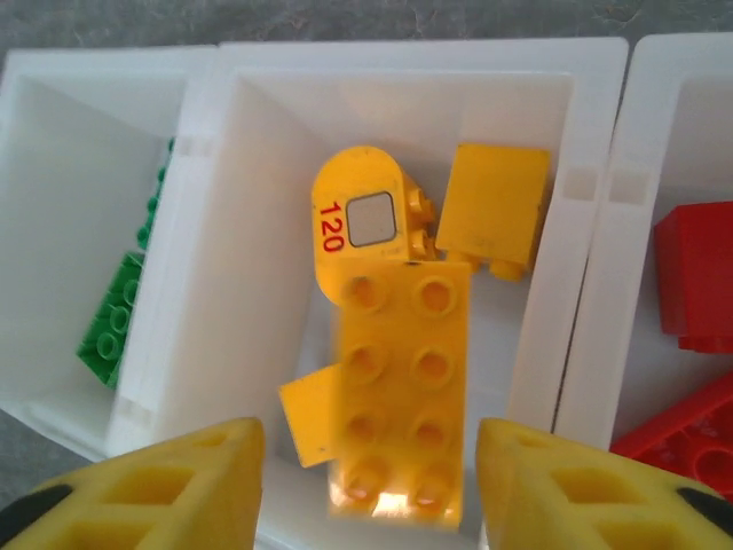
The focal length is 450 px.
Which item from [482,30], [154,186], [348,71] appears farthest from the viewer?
[154,186]

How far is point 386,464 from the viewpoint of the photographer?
102mm

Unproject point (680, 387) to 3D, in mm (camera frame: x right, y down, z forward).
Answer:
(105, 39, 150)

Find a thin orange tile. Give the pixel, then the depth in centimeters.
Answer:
(307, 424), 16.7 centimeters

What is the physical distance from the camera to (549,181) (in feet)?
0.480

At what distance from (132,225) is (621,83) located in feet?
0.805

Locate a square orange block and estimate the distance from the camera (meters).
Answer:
[493, 212], 0.150 meters

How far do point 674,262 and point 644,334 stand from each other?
0.032m

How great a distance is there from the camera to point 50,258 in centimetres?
21.6

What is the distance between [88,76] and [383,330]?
0.529ft

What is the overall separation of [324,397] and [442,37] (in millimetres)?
165

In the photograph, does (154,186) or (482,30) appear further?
(154,186)

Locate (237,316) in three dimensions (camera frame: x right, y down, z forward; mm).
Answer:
(-49, 17, 163)

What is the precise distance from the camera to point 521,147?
0.147m

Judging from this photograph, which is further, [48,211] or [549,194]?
[48,211]

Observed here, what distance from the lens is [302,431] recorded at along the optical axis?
16.8 centimetres

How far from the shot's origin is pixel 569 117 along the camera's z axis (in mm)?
103

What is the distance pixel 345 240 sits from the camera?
169 mm

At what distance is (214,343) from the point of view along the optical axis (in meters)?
0.154

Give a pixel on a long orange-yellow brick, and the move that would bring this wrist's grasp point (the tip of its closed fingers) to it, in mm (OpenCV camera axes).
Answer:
(401,390), offset (6, -8, 8)
